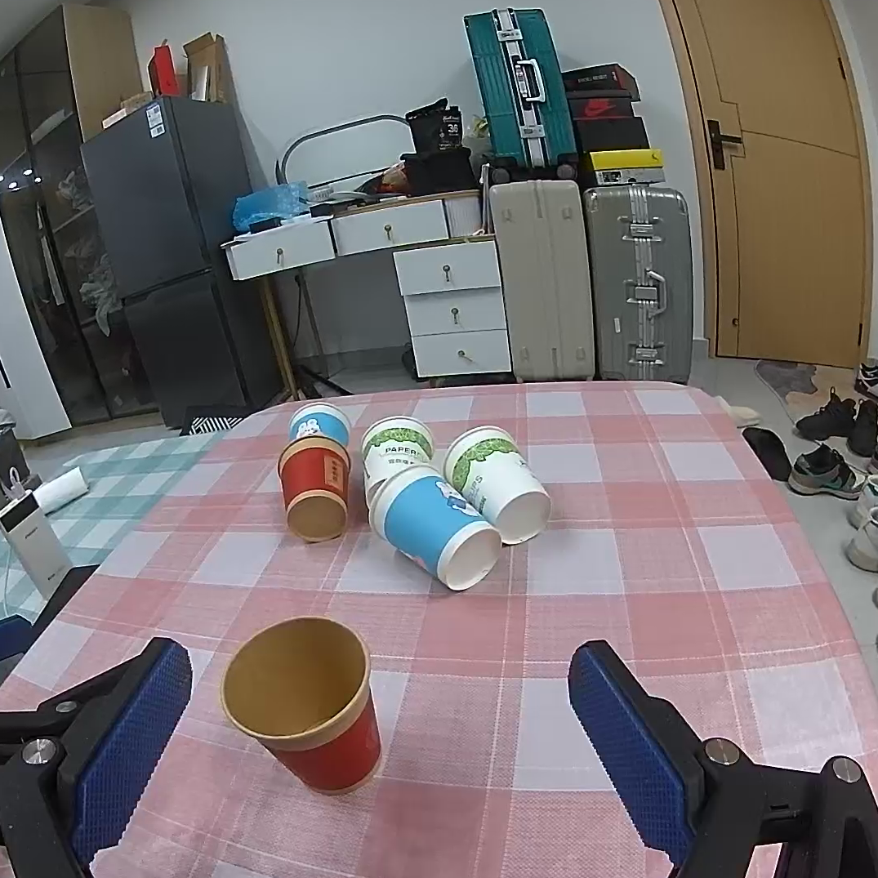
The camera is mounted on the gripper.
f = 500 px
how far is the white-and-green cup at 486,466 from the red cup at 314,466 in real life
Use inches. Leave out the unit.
6.3
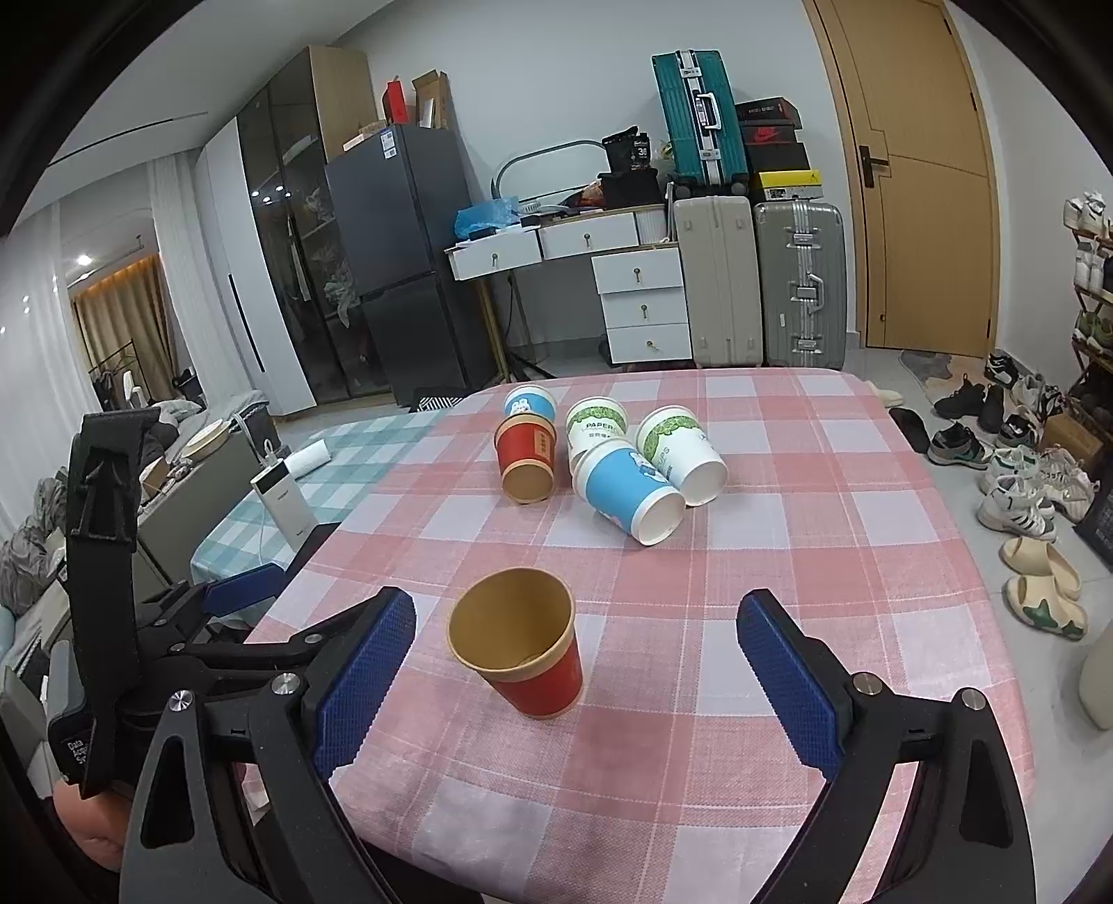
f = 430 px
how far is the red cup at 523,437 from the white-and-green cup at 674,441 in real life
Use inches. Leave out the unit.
6.5
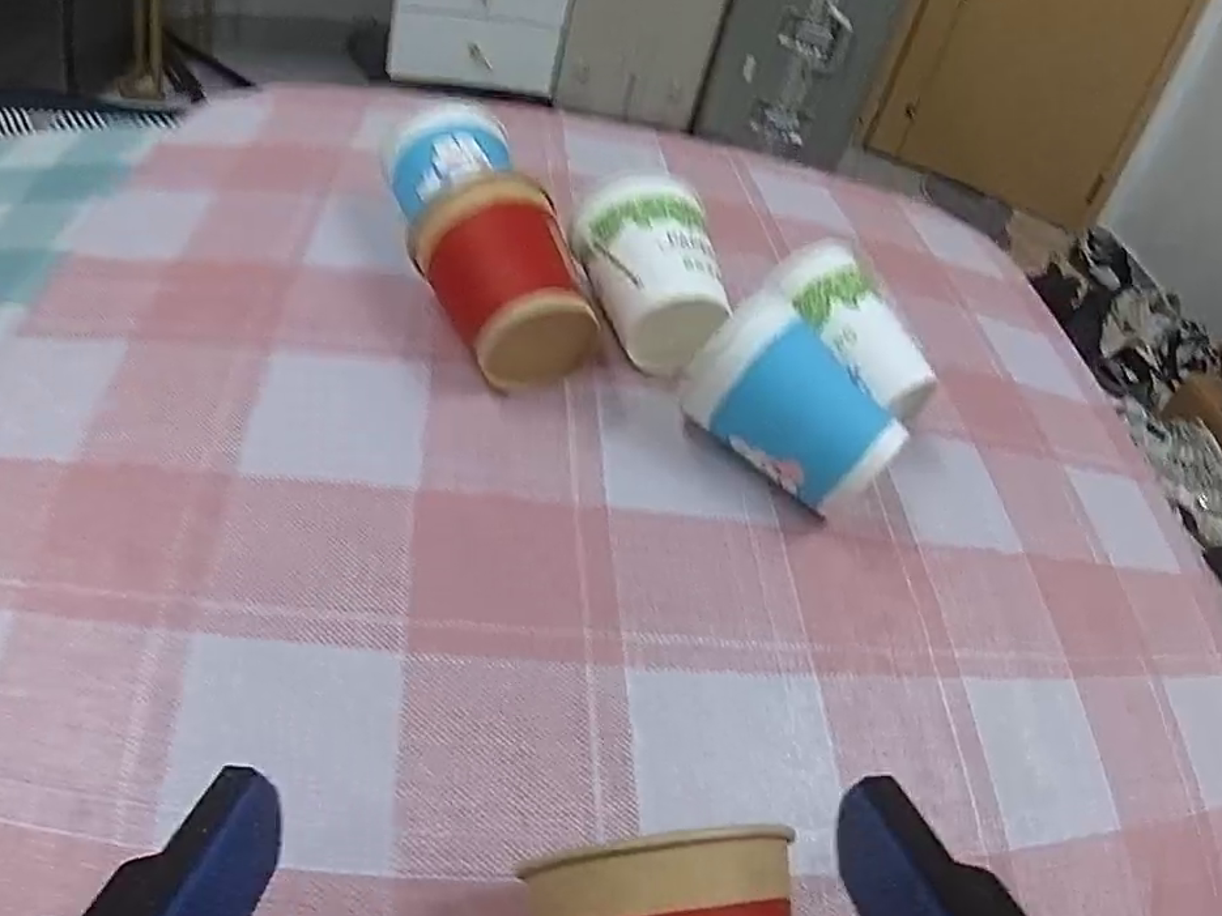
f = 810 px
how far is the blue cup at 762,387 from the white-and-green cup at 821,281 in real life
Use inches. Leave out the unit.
3.7
